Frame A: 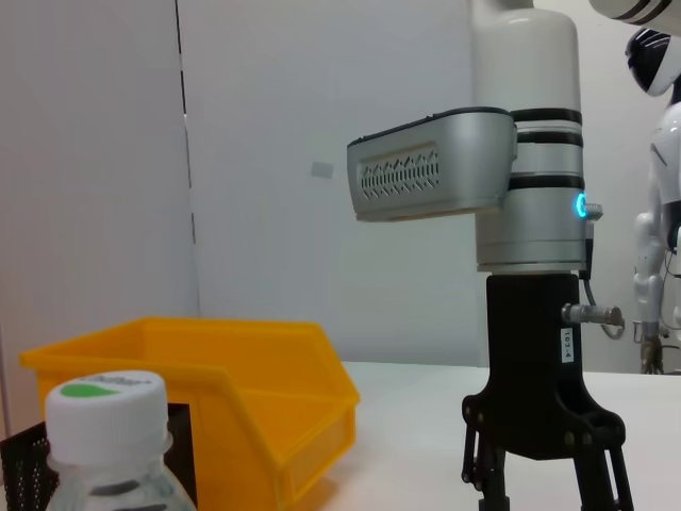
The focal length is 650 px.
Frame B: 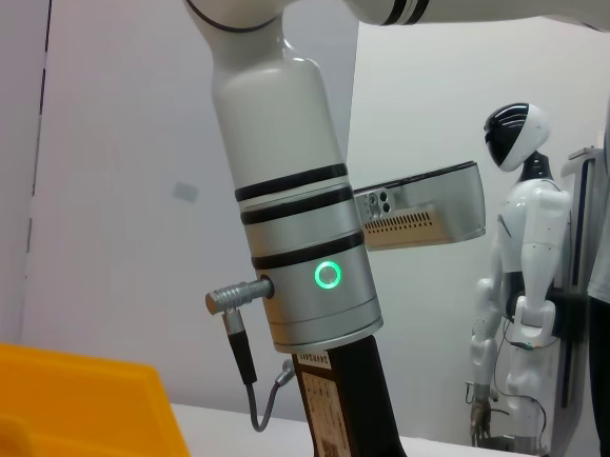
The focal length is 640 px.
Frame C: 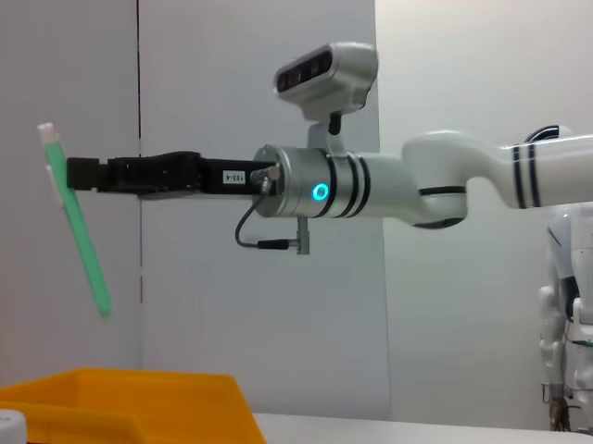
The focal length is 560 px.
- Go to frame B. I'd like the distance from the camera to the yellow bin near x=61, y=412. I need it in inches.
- 18.2 inches
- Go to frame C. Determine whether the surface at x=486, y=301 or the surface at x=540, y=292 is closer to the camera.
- the surface at x=540, y=292
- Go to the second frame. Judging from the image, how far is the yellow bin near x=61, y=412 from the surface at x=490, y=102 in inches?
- 96.5 inches
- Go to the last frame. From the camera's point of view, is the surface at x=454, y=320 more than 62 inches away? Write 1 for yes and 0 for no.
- 1
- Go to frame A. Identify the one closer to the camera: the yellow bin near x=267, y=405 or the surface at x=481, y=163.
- the surface at x=481, y=163
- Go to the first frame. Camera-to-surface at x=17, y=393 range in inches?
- 22.8 inches
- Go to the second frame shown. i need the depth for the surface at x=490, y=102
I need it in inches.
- 103.8 inches
